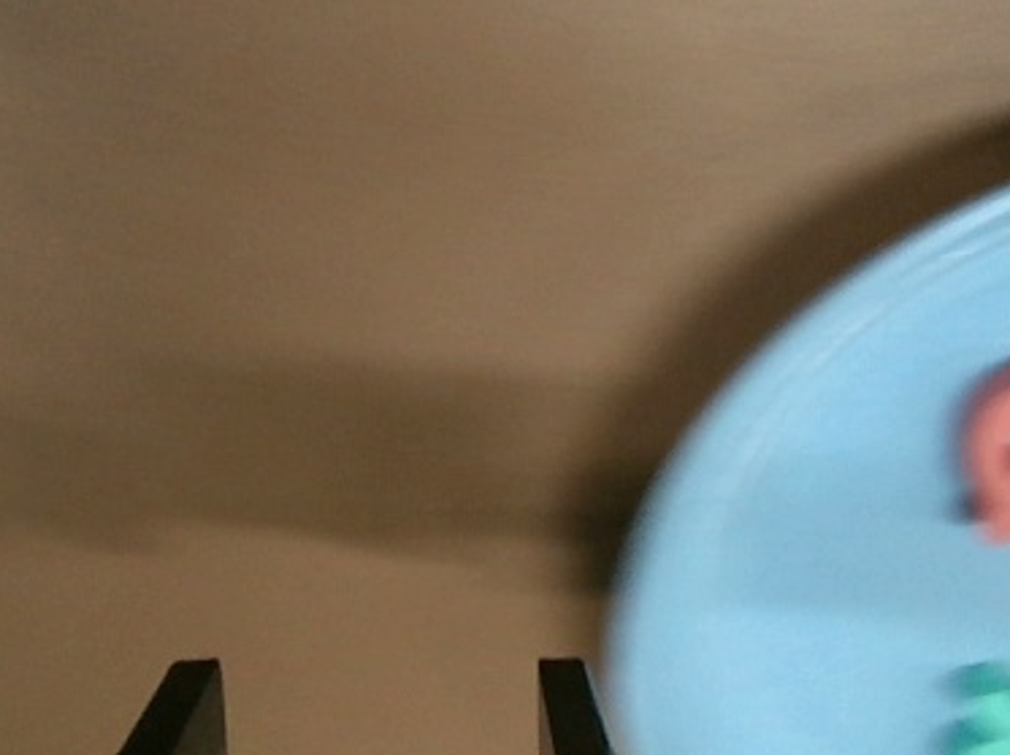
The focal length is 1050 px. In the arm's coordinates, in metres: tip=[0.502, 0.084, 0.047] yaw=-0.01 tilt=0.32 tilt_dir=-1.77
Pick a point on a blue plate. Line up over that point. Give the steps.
Blue plate: pixel (792, 564)
Spot straight below the gripper: (406, 517)
Error right in the image: about 0.075 m
Error up in the image: about -0.005 m
Image right, in the arm's axes = (cos(yaw), sin(yaw)) = (cos(-0.01), sin(-0.01)) = (1.000, -0.010)
Image up, in the arm's axes = (-sin(yaw), cos(yaw)) = (0.010, 1.000)
Move = error right * image right + error up * image up = 0.075 * (1.000, -0.010) + (-0.005) * (0.010, 1.000) = (0.075, -0.006) m
Target = tip + move = (0.502, 0.084) + (0.075, -0.006) = (0.577, 0.078) m
Length of the move = sqrt(0.075^2 + (-0.006)^2) = 0.075 m
Lined up before the move (within 0.02 m)? 0.075 >= 0.02, so no
